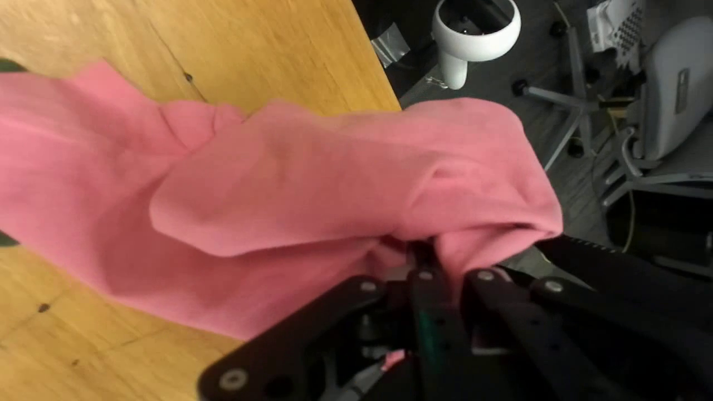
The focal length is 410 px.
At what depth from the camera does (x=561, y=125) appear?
208.0cm

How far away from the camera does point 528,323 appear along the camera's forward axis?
97mm

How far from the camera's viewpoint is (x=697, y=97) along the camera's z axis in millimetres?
1639

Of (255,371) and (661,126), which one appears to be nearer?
(255,371)

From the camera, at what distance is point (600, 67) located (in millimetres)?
2050

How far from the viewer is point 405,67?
0.539 m

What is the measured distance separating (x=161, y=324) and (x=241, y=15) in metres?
0.225

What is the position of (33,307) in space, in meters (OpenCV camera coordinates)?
(-0.196, 0.063, 0.247)

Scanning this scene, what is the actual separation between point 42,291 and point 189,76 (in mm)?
161

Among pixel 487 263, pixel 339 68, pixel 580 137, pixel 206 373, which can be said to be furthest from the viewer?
pixel 580 137

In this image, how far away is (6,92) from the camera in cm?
19.8

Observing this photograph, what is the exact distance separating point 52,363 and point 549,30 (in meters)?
2.123

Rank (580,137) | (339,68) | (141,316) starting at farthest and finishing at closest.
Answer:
(580,137), (339,68), (141,316)

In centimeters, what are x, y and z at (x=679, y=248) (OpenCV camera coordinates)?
(195.6, 27.5, 248.7)

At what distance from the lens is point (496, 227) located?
5.61 inches

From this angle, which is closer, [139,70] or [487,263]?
[487,263]

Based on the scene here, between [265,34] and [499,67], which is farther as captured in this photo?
[499,67]

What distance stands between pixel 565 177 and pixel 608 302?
248.1 cm

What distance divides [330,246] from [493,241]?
0.058 meters

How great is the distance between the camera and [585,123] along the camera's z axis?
213.1 cm

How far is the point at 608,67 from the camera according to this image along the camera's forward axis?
2089mm

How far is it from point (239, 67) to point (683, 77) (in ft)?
6.043

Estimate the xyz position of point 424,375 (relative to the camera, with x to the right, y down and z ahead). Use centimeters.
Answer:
(1.3, 3.3, 7.9)
